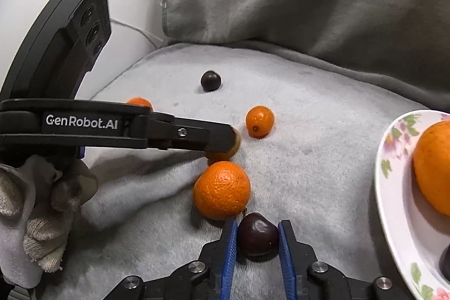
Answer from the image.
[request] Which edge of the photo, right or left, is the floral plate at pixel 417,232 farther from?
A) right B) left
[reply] B
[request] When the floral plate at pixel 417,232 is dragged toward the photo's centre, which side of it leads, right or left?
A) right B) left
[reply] B
